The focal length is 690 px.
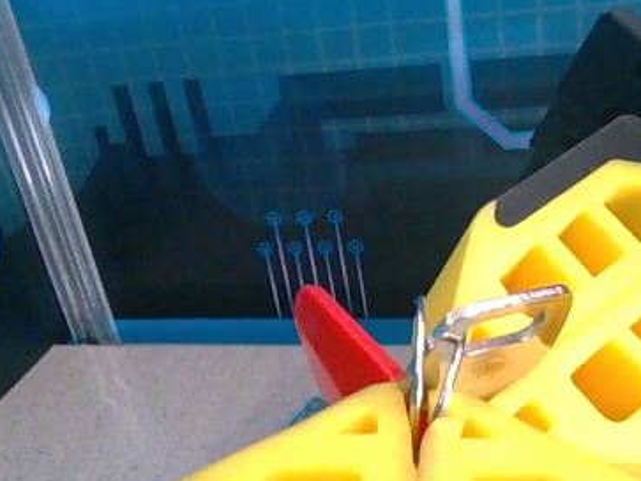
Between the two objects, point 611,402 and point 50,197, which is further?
point 50,197

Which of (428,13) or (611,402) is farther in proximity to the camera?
(428,13)

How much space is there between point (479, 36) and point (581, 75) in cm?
52.8

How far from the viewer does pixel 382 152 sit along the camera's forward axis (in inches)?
28.75

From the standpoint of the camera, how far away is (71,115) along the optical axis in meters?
0.81

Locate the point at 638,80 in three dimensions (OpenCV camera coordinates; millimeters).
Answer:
(67, -33, 136)

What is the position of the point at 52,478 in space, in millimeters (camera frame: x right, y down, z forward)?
(-245, 218, 688)

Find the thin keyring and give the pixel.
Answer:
[415,372]

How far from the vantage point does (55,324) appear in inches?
35.44

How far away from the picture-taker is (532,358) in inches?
3.96

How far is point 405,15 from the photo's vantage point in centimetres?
65.2

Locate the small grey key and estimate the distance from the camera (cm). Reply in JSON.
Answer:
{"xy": [498, 326], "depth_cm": 10.2}

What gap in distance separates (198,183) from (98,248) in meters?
0.18

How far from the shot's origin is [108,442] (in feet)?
2.34

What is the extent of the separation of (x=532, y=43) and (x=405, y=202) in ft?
0.72

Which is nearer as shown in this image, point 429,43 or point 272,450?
point 272,450

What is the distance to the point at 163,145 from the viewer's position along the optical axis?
800 millimetres

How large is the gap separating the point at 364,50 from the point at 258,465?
64.5 centimetres

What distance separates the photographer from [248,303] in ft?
2.88
